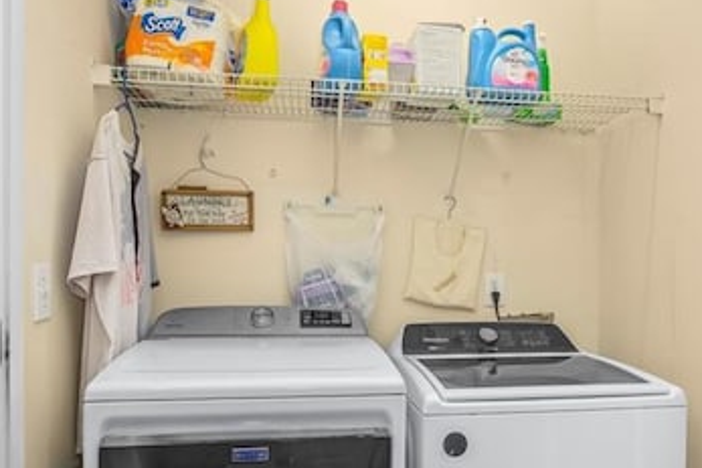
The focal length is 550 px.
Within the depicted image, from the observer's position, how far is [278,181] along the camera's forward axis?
6.91ft

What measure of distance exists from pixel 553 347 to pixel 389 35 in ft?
4.33

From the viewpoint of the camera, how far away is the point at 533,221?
2.17m

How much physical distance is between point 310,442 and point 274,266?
0.91 metres

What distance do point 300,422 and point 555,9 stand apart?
1.90 meters

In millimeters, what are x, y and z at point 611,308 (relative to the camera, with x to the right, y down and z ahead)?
(1020, 294, 2037)

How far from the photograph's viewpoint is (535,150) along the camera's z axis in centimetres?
219

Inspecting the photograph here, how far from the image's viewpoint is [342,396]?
1306mm

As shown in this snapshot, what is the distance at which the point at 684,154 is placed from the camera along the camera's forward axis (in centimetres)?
165

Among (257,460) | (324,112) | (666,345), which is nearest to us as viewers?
(257,460)

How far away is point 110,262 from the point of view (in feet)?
5.01

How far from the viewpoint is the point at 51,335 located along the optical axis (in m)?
1.48

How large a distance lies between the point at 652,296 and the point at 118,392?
5.40 ft

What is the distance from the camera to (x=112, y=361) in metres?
1.54

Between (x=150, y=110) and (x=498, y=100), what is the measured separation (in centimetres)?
122

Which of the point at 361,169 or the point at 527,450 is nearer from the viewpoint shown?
the point at 527,450

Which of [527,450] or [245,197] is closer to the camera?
[527,450]

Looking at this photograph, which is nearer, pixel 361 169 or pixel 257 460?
pixel 257 460

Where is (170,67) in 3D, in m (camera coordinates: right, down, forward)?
(-0.52, -0.48, 1.73)

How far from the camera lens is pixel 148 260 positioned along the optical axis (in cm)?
189

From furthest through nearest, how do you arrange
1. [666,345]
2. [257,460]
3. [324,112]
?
[324,112], [666,345], [257,460]

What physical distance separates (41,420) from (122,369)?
224mm

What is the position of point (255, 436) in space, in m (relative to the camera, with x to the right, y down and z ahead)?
(-0.22, 0.48, 1.27)
